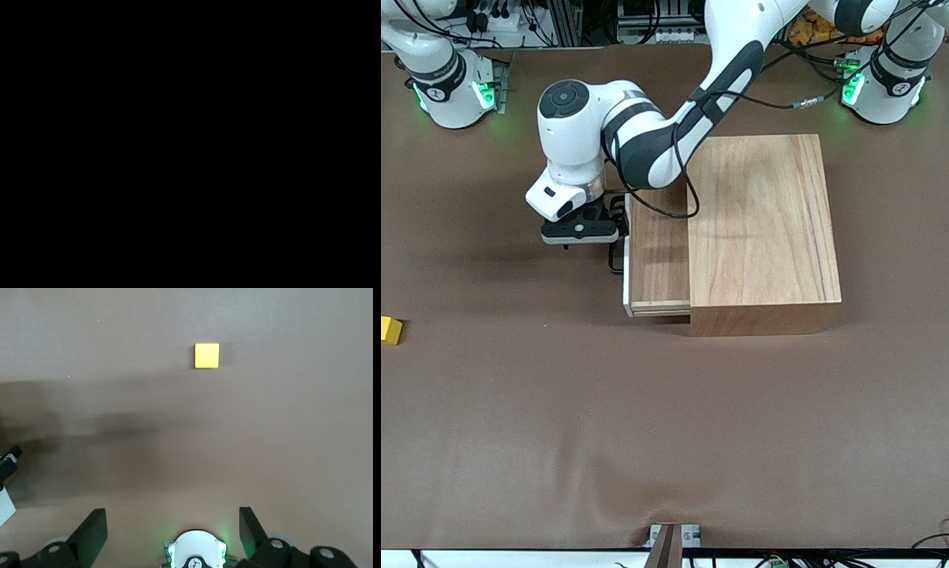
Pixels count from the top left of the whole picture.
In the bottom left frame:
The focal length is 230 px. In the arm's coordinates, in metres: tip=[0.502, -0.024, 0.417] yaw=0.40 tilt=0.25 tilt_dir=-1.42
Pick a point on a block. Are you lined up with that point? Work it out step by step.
Block: pixel (207, 355)
Going straight down, the gripper lands at: (192, 393)
Offset right in the picture ≈ 0.034 m
Offset up in the picture ≈ 0.091 m
Picture right, in the arm's axes = (cos(yaw), sin(yaw)) = (cos(0.40), sin(0.40)) = (0.921, 0.389)
Picture up, in the arm's axes = (-sin(yaw), cos(yaw)) = (-0.389, 0.921)
Move = offset right · picture right + offset up · picture up = 0.034 · (0.921, 0.389) + 0.091 · (-0.389, 0.921) = (-0.004, 0.097) m
New position = tip + move = (0.502, -0.024) + (-0.004, 0.097) = (0.498, 0.073) m
Length of the move = √((-0.004)² + 0.097²) = 0.097 m
Lined up (within 0.02 m)? 0.097 ≥ 0.02, so no
